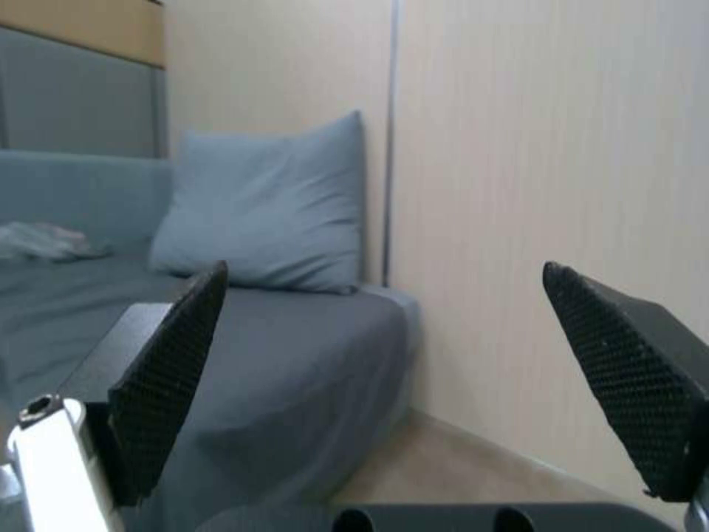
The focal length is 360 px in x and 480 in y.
Need depth of the pillow from the camera. (in m)
Answer: 1.036 meters, roughly.
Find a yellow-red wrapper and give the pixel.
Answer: I can't answer that: there isn't a yellow-red wrapper in the photo.
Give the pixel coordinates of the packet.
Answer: I don't see a packet.
